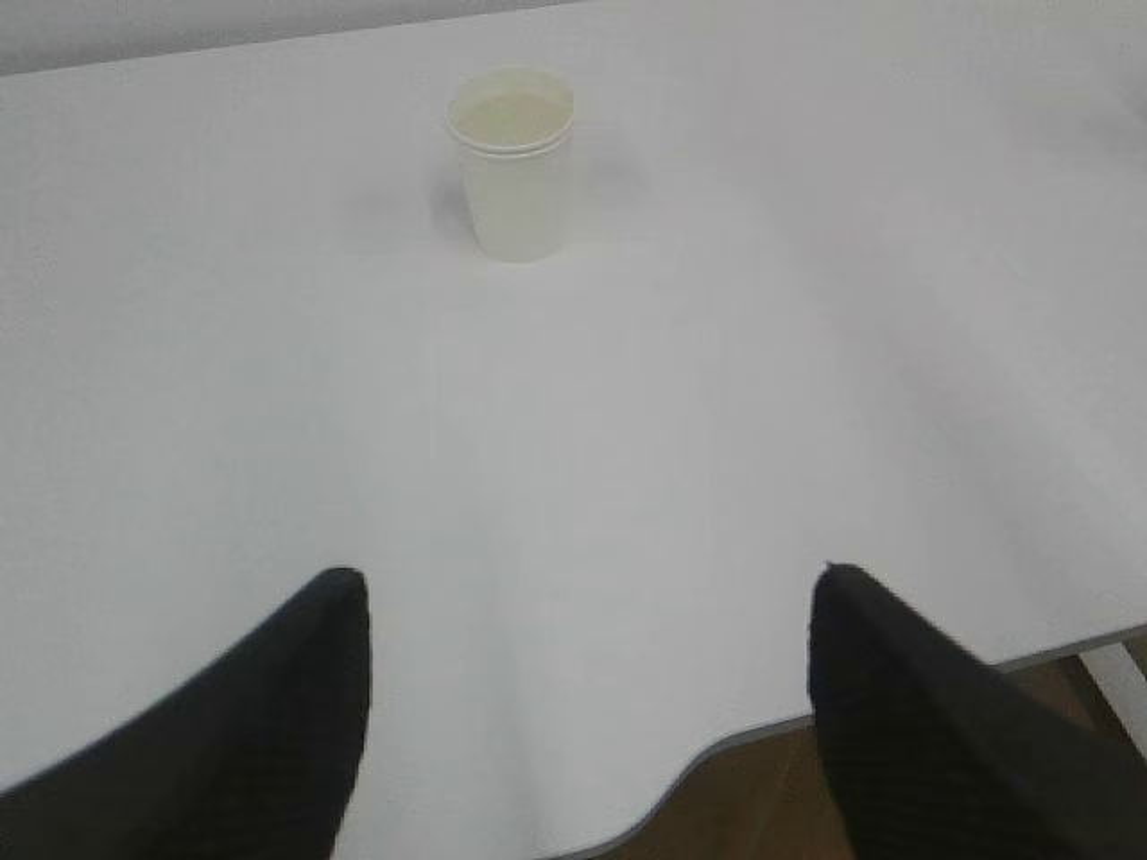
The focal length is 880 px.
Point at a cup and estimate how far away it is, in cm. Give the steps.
Location: (511, 115)
Edges: (510, 68), (510, 260)
Size in pixels = 260 - 68 = 192 px
Physical size ≈ 9.6 cm
Distance from the camera = focal length · physical size / size in pixels = 880 · 9.6 / 192 = 44.0 cm
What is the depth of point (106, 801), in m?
0.070
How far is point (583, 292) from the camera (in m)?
0.457
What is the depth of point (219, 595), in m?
0.349
